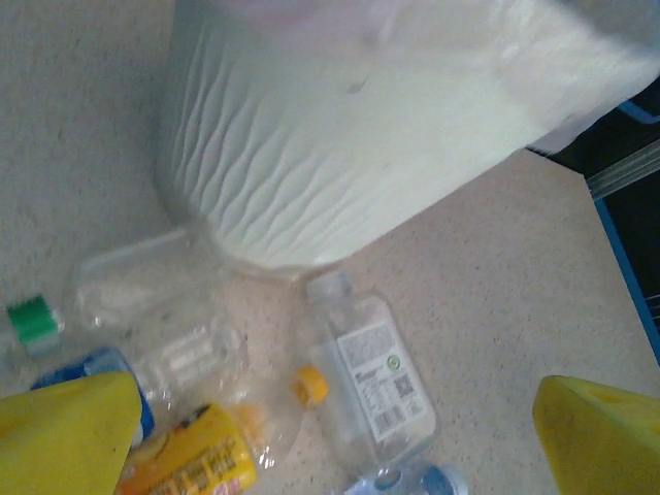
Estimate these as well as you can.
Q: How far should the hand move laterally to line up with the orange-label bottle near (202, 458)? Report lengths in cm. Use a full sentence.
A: To line the gripper up with the orange-label bottle near (202, 458), it needs to move 7.8 centimeters left.
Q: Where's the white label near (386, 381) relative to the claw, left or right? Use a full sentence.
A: To grasp the white label near (386, 381), the jaws have to slide right.
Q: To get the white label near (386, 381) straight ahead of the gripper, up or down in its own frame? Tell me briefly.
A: Shift down.
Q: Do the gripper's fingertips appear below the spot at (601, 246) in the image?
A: Yes.
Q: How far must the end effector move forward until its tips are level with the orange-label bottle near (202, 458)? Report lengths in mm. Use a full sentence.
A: Ignoring sideways offset, the orange-label bottle near (202, 458) is ahead of the fingertips along the gripper's pointing direction by 84 millimeters.
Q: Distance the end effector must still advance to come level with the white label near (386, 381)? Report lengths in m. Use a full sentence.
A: Depth-wise, along the approach, the white label near (386, 381) lies in front of the fingers by 0.179 meters.
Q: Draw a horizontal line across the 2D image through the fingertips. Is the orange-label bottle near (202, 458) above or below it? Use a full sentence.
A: The orange-label bottle near (202, 458) appears below the fingertips in the 2D image.
